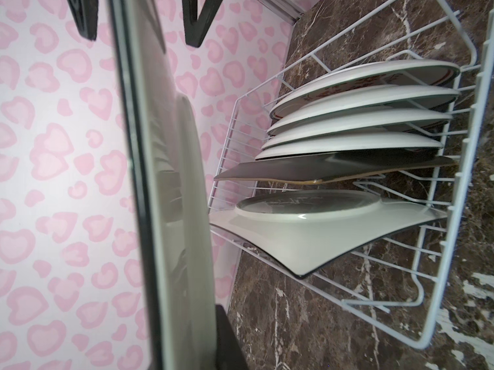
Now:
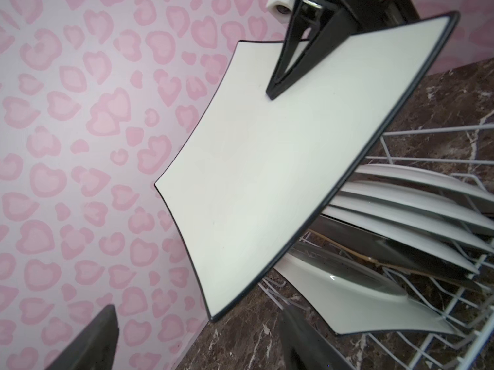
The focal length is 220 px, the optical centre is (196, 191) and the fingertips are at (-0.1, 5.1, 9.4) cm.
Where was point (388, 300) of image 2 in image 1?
[365, 213]
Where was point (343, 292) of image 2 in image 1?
[316, 225]
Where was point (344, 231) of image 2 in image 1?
[288, 164]
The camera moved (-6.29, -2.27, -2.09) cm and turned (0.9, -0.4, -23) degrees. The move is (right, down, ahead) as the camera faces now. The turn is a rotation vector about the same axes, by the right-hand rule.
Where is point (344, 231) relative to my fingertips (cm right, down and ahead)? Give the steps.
In image 1: (288, 164)
Lens distortion: small
With the camera's turn undone = (288, 164) rotated by (-0.9, 0.4, 23) degrees = (292, 206)
Disparity in x = 292 - 344 = -52 px
Pixels from centre = 292 - 196 = 96 px
Depth = (focal length * move right - pixels from centre * move ahead) / disparity = (220 * (-6.29) - 96 * (-2.09)) / (-52) = (-1383.8 - (-200.64)) / (-52) = -1183.16 / (-52) = 22.8 cm
Right of the camera: about 15.4 cm
Down from the camera: about 3.9 cm
From the fingertips = (right, down, depth) - fingertips = (15.4, 3.9, 22.8) - (-0.1, 5.1, 9.4) = (15.5, -1.2, 13.4) cm
Between the fingers? no
